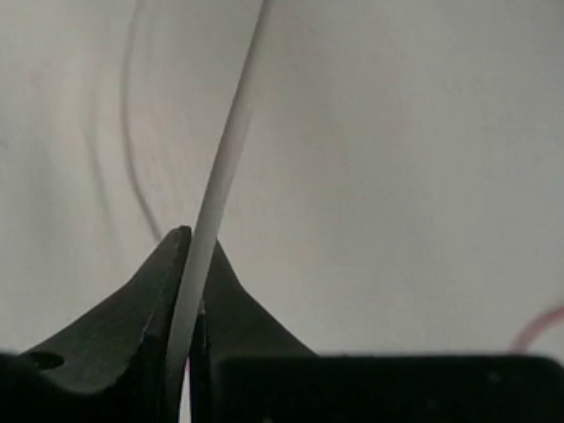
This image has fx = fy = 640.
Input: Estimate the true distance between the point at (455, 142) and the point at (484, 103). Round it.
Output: around 3 cm
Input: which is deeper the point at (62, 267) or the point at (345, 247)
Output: the point at (345, 247)
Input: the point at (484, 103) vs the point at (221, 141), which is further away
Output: the point at (484, 103)
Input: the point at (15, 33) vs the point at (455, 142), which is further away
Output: the point at (455, 142)
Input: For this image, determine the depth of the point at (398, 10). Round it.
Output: around 34 cm
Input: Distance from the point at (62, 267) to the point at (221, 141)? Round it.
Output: around 10 cm
